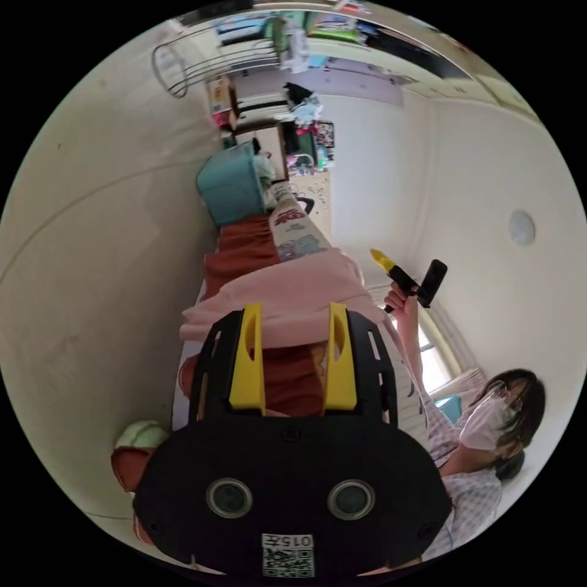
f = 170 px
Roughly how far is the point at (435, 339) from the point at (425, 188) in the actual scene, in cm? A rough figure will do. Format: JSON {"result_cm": 278}
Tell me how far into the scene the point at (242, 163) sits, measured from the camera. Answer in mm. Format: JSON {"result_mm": 511}
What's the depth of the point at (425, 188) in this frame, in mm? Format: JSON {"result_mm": 2223}
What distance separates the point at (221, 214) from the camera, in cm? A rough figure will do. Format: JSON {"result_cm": 68}
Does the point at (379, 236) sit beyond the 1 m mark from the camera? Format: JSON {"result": true}
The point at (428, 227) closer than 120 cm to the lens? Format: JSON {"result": false}
